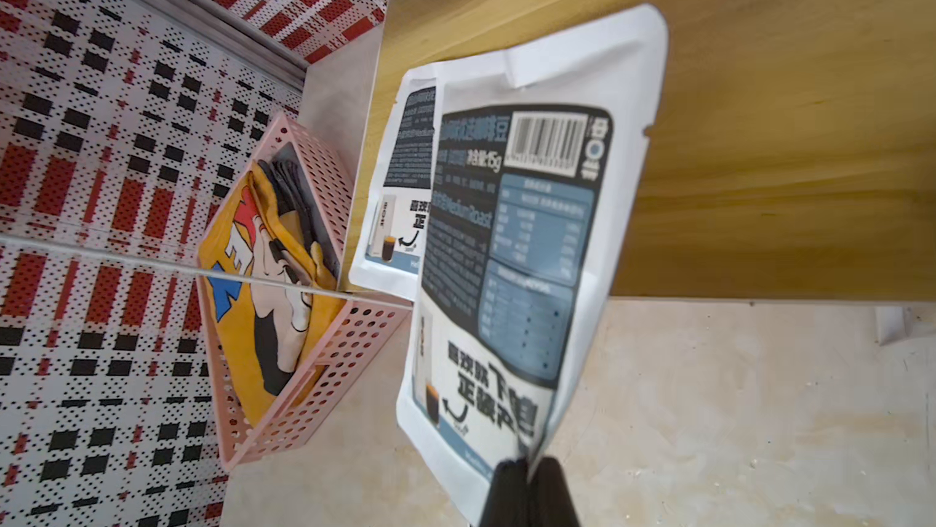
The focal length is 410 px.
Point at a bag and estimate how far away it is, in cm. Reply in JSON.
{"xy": [549, 107], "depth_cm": 9.3}
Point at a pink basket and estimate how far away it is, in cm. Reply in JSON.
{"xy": [365, 322], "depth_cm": 42.0}
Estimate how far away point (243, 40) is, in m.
0.685
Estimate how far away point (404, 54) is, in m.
0.278
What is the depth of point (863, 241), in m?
0.123
